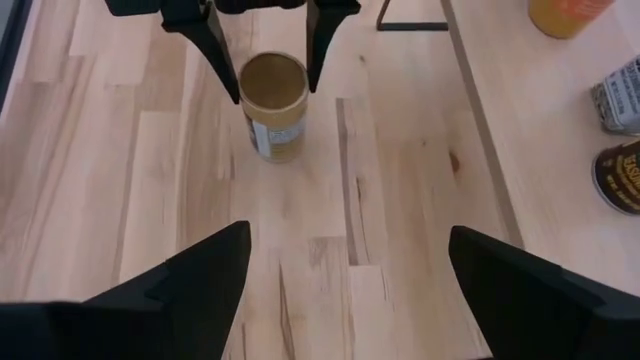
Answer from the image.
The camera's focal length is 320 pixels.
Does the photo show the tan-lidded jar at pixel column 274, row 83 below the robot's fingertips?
No.
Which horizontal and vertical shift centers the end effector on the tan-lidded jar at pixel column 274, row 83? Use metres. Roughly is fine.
0.05 metres left and 0.04 metres up to line up with the tan-lidded jar at pixel column 274, row 83.
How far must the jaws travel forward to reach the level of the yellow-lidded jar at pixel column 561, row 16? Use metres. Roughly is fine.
It's 0.18 metres.
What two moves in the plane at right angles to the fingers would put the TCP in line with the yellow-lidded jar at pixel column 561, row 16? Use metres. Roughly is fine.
Correction is 0.17 metres right and 0.09 metres up.
